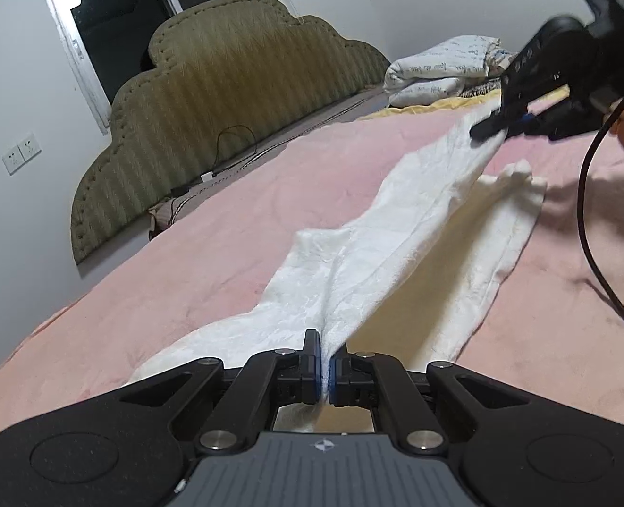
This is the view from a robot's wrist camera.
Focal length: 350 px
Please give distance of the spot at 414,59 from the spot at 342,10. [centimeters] 117.3 centimeters
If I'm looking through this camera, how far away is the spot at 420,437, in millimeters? 62 millimeters
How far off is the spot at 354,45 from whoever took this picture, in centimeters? 178.0 centimeters
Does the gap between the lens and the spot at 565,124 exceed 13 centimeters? Yes
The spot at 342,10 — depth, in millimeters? 1708 millimeters
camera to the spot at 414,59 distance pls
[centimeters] 90.8 centimeters
